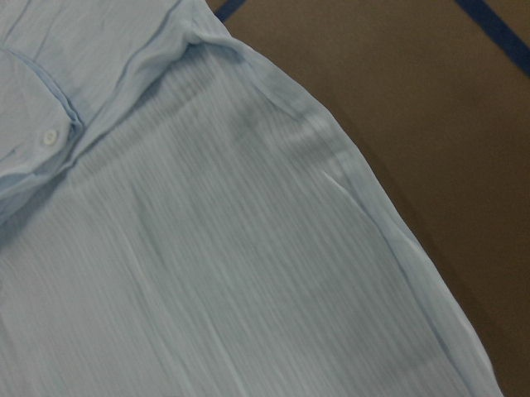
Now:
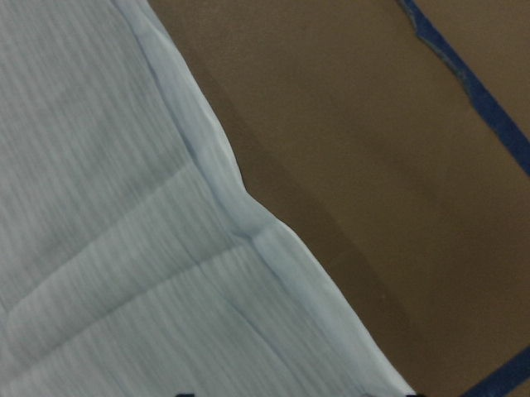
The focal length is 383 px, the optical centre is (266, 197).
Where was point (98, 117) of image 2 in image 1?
[355, 307]
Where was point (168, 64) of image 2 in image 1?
[417, 266]
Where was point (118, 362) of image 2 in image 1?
out of view
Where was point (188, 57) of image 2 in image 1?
[433, 257]
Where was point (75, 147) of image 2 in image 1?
[337, 331]
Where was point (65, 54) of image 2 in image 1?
[322, 249]
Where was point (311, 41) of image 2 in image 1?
out of view
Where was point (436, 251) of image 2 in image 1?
out of view
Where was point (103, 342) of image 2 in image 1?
out of view
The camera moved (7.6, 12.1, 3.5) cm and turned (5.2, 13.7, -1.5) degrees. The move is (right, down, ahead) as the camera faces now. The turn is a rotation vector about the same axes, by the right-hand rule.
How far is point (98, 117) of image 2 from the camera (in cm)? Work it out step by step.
Match in image 1: (355, 307)
Lens distortion: small
Corrected for the turn = (355, 307) rotated by (-5.2, -13.7, 1.5) degrees = (260, 344)
Disparity in y = 344 - 117 = 227 px
Pixels from centre = 344 - 197 = 147 px
Depth = (focal length × move down - pixels from centre × move ahead) / disparity = (383 × 12.1 - 147 × 3.5) / 227 = (4634.3 - 514.5) / 227 = 4119.8 / 227 = 18.1 cm
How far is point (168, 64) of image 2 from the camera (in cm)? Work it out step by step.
Match in image 1: (417, 266)
Lens distortion: small
Corrected for the turn = (417, 266) rotated by (-5.2, -13.7, 1.5) degrees = (318, 300)
Disparity in y = 300 - 64 = 236 px
Pixels from centre = 300 - 197 = 103 px
Depth = (focal length × move down - pixels from centre × move ahead) / disparity = (383 × 12.1 - 103 × 3.5) / 236 = (4634.3 - 360.5) / 236 = 4273.8 / 236 = 18.1 cm
